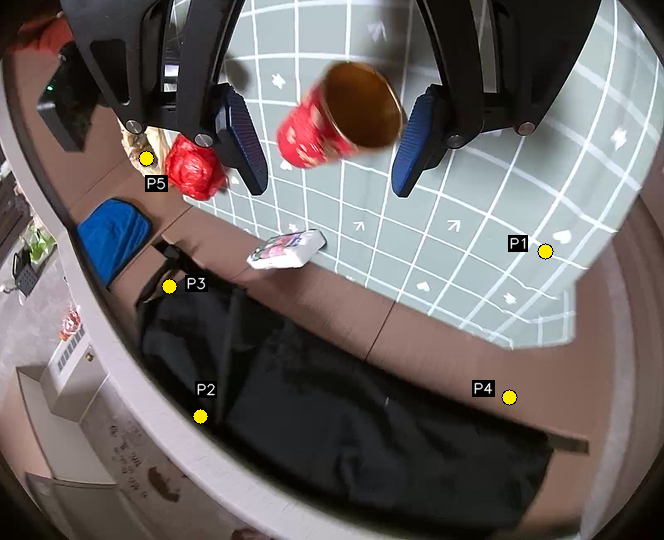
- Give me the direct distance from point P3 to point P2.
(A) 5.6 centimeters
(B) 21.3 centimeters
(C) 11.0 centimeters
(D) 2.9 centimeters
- B
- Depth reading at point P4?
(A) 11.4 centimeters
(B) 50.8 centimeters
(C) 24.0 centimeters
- C
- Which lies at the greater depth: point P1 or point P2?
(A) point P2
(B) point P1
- A
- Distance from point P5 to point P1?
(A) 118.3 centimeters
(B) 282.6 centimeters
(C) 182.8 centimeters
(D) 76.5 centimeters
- D
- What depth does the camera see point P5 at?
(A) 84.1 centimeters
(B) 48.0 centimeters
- B
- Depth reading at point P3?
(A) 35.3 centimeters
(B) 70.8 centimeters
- A
